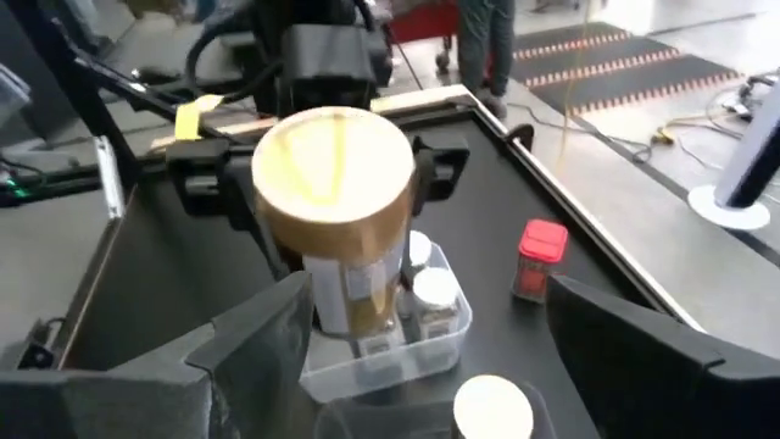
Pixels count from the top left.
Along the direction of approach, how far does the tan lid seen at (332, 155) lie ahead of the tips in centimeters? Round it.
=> 5
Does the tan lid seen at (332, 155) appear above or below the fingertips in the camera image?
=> above
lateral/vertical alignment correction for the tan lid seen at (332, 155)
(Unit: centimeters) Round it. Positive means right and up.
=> -3, +3
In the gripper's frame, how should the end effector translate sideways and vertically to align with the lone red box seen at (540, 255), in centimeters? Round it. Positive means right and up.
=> +16, -14
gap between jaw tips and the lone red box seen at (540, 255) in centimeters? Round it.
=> 38
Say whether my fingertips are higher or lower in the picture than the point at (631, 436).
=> higher
